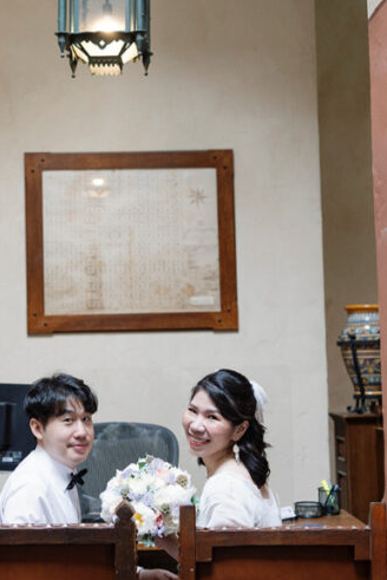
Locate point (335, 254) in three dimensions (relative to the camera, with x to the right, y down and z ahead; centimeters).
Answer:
(128, -32, 978)

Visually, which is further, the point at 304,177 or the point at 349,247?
the point at 349,247

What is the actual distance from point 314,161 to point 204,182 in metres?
0.64

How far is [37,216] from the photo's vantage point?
585 cm

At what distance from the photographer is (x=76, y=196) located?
19.3 ft

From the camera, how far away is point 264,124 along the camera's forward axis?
6039 millimetres

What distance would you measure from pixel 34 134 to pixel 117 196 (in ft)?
1.91

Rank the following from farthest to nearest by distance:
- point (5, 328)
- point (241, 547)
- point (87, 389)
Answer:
point (5, 328), point (87, 389), point (241, 547)

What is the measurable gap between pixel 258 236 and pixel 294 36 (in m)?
1.17

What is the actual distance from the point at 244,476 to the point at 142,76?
3.36 metres

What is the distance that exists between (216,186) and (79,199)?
76 cm

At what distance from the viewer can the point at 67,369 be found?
19.3 ft

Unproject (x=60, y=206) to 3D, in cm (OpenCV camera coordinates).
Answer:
(-73, -46, 588)

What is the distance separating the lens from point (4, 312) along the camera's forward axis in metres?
5.83

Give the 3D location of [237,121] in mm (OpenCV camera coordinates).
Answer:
(247, -947, 6031)

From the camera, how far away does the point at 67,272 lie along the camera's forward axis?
19.2 feet

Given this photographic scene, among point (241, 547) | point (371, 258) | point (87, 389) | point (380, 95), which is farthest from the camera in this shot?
point (371, 258)

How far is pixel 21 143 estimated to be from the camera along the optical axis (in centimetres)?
592

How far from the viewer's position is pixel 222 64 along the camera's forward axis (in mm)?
6045

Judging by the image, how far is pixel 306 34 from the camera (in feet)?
20.0

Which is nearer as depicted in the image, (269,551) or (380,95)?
(269,551)

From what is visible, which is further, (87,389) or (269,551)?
(87,389)

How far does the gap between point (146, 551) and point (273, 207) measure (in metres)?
2.82
